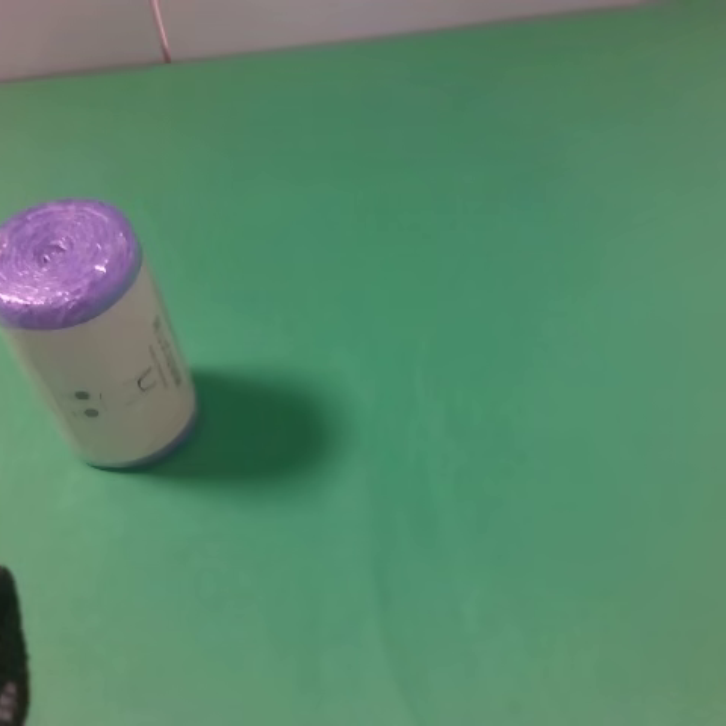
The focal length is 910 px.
How far sideways must you move the gripper to be aligned with the purple-topped canister? Roughly is fine.
4 in to the left
Would moving the gripper 4 in in its pointing direction leave it still before the purple-topped canister? Reply YES or NO.
YES
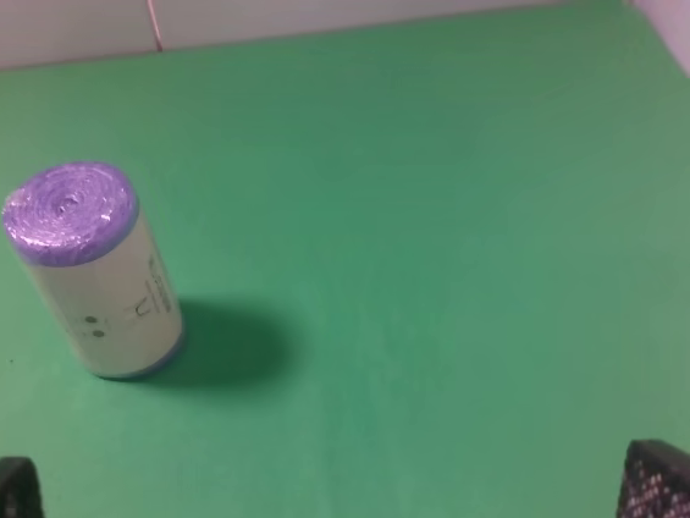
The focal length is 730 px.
How far sideways must you move the gripper to be aligned with the purple-topped canister? Roughly is fine.
4 in to the left
Would moving the gripper 4 in in its pointing direction leave it still before the purple-topped canister? Reply YES or NO.
YES
